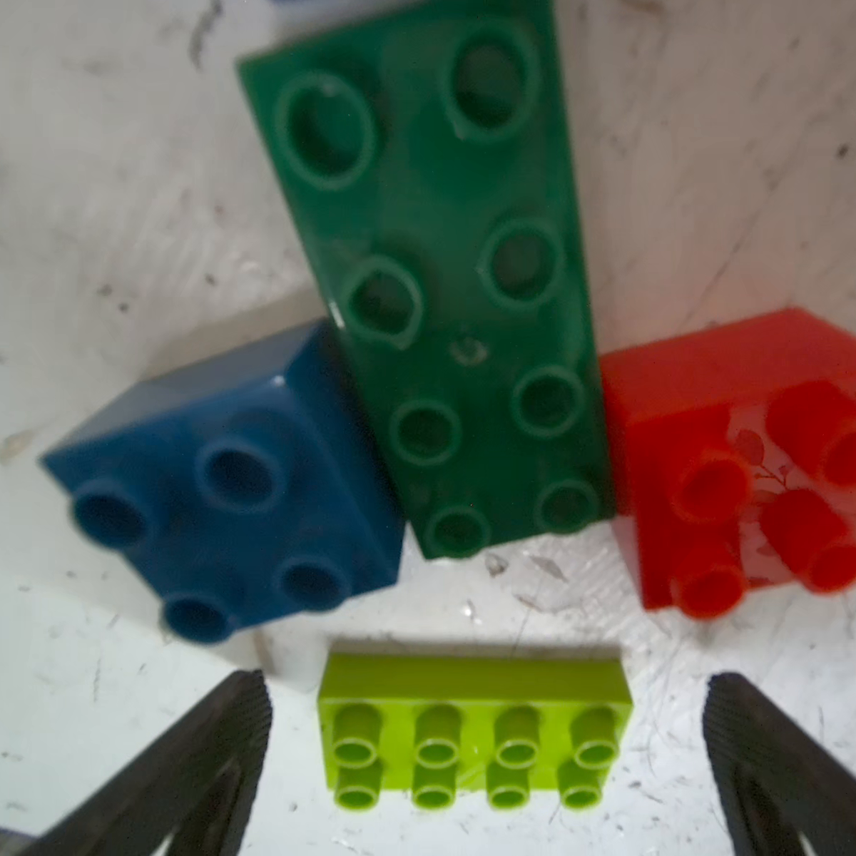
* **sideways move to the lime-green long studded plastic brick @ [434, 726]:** left: 1.0 centimetres
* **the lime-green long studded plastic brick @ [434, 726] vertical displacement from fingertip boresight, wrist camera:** down: 0.2 centimetres
